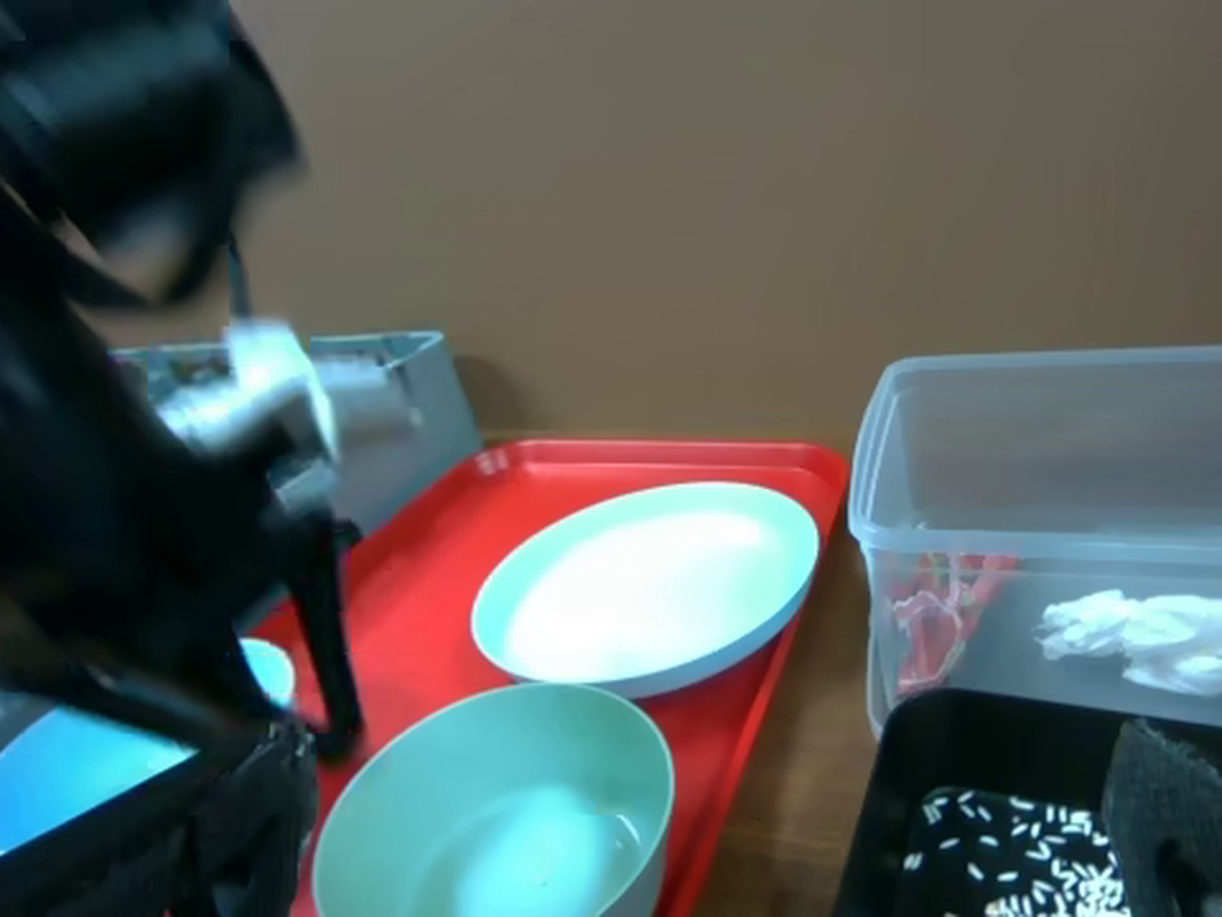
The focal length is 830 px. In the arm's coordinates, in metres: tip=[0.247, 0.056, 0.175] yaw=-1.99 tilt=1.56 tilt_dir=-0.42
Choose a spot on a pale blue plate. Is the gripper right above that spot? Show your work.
Pale blue plate: pixel (75, 760)
Where the gripper would land: below the image
Error right in the image ≈ -0.294 m
Error up in the image ≈ 0.185 m
Image right, in the arm's axes = (cos(yaw), sin(yaw)) = (cos(-1.99), sin(-1.99)) = (-0.407, -0.913)
Image up, in the arm's axes = (-sin(yaw), cos(yaw)) = (0.913, -0.407)
Move = error right · image right + error up · image up = -0.294 · (-0.407, -0.913) + 0.185 · (0.913, -0.407) = (0.289, 0.193) m
Goal = tip + move = (0.247, 0.056) + (0.289, 0.193) = (0.536, 0.249) m
Length of the move = √(0.289² + 0.193²) = 0.348 m
Lined up (within 0.02 m)? 0.348 ≥ 0.02, so no
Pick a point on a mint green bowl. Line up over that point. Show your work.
Mint green bowl: pixel (500, 816)
Where the gripper would land: below the image
Error right in the image ≈ -0.108 m
Error up in the image ≈ 0.158 m
Image right, in the arm's axes = (cos(yaw), sin(yaw)) = (cos(-1.99), sin(-1.99)) = (-0.407, -0.913)
Image up, in the arm's axes = (-sin(yaw), cos(yaw)) = (0.913, -0.407)
Move = error right · image right + error up · image up = -0.108 · (-0.407, -0.913) + 0.158 · (0.913, -0.407) = (0.188, 0.034) m
Goal = tip + move = (0.247, 0.056) + (0.188, 0.034) = (0.435, 0.090) m
Length of the move = √(0.188² + 0.034²) = 0.191 m
Lined up before the move (within 0.02 m)? 0.191 ≥ 0.02, so no
